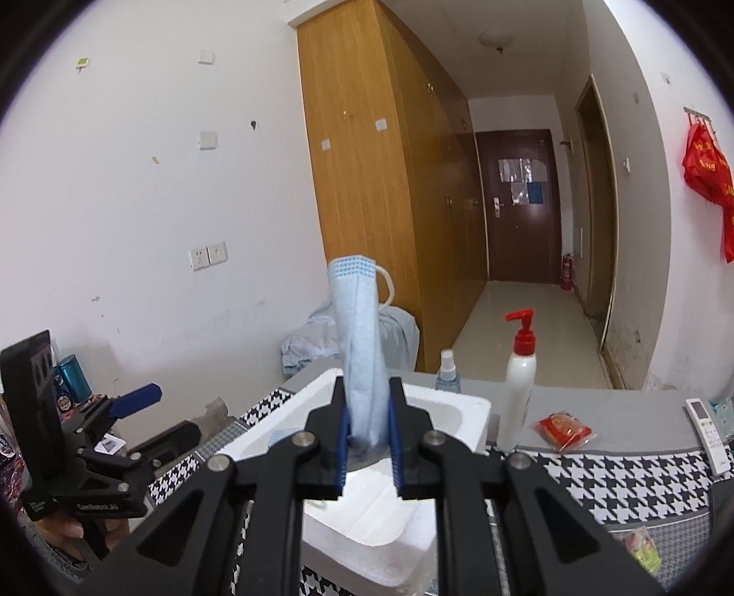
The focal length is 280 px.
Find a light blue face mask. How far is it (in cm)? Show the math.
Pixel: (353, 282)
Edge pixels: (342, 362), (383, 357)
Span in pixels = √((383 − 342)² + (362 − 357)²) = 41 px
True span ≈ 1.6 cm
Distance = focal length × true span ÷ span in pixels = 280 × 1.6 ÷ 41 = 10.9 cm
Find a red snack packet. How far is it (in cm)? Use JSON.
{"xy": [559, 429], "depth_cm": 30.7}
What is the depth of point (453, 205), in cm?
198.4
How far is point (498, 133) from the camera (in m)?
2.79
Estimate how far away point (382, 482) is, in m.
0.30
